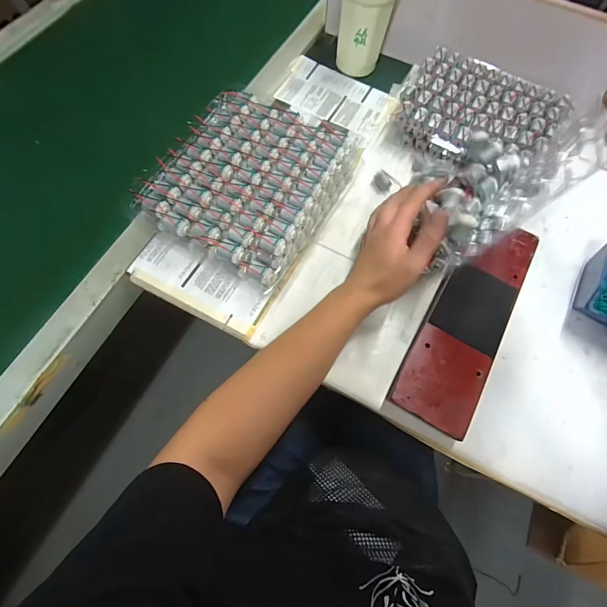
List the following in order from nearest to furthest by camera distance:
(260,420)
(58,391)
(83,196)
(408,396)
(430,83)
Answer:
(260,420), (408,396), (58,391), (430,83), (83,196)

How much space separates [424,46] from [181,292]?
1.927ft

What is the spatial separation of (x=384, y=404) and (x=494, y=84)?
514 millimetres

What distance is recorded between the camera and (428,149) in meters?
0.517

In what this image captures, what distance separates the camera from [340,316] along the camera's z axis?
0.355 m

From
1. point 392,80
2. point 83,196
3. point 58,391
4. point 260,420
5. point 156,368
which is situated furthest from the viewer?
point 156,368

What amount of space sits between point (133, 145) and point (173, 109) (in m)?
0.202

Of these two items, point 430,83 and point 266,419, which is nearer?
point 266,419

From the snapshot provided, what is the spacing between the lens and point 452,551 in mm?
342

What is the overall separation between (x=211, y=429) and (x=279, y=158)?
1.054 ft

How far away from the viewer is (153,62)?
107.4 cm

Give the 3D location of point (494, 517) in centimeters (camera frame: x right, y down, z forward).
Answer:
(57.7, 64.7, 102.4)

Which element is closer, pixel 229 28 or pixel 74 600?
pixel 74 600

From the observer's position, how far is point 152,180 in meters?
0.407

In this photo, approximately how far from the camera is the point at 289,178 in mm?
408

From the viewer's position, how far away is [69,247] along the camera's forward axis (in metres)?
0.885

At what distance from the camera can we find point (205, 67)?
119.1cm

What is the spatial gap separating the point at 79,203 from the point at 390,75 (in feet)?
2.693

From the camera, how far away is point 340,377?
1.295 ft

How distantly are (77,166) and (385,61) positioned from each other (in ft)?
2.620

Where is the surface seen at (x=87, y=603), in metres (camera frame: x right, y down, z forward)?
(-0.150, 0.209, 0.235)

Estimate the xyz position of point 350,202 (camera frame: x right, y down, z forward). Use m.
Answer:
(0.068, -0.145, 0.486)

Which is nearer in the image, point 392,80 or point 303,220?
point 303,220
